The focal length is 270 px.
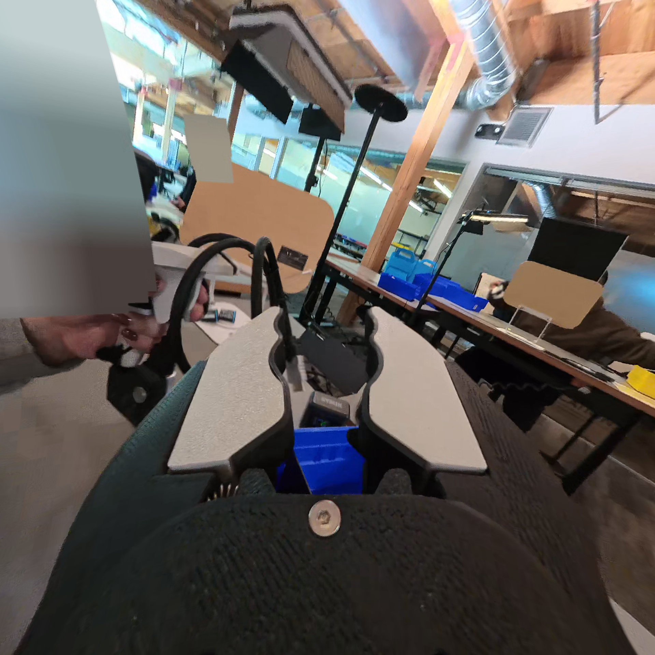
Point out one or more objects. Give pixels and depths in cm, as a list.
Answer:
- blue bin (319, 457): 36.1 cm
- silver plug (294, 372): 20.6 cm

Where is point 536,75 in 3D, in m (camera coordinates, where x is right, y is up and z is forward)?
(2.336, 2.816, 3.068)

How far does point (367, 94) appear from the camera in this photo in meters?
1.88

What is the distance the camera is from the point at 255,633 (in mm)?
38

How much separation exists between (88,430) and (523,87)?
187.35 inches

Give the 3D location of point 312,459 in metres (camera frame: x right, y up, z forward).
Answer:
(-0.019, -0.171, 0.358)

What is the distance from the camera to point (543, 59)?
3.01 meters

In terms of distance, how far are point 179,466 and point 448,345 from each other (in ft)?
14.19

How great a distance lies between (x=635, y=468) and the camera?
272.4cm

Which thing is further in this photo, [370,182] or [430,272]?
[370,182]

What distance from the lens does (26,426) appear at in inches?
12.58

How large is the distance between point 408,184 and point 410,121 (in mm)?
1917

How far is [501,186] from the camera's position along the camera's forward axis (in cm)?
388.4

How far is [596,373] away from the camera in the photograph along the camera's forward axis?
1.31m

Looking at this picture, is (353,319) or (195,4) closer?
(353,319)

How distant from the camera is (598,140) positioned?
2792mm

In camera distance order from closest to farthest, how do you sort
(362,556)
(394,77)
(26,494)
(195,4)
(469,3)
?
1. (362,556)
2. (26,494)
3. (469,3)
4. (394,77)
5. (195,4)

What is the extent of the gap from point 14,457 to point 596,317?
2.41 m
